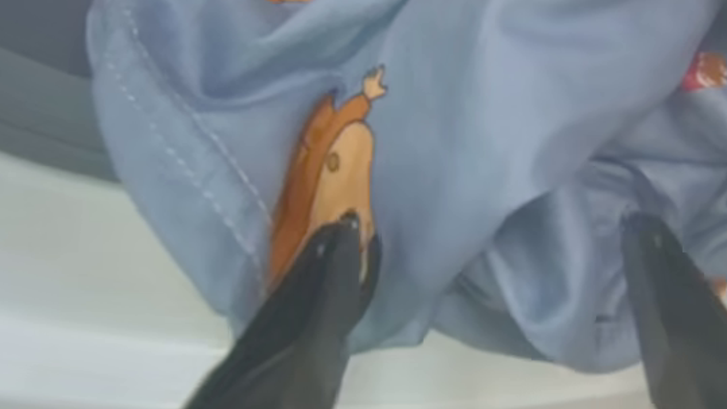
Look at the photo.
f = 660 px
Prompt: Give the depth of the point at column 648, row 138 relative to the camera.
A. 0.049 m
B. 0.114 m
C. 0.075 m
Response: B

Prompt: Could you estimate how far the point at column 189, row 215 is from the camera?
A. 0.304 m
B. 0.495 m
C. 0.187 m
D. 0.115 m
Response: D

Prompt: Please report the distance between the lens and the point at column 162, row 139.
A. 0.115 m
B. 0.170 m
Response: A

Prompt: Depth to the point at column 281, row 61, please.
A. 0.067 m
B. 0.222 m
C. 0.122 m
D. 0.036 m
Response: C

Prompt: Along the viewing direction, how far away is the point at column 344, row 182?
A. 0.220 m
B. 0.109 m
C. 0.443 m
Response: B

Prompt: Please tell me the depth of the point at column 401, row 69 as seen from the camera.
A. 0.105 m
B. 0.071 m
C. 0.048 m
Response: A

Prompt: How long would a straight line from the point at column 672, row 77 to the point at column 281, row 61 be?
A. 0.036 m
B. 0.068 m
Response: B

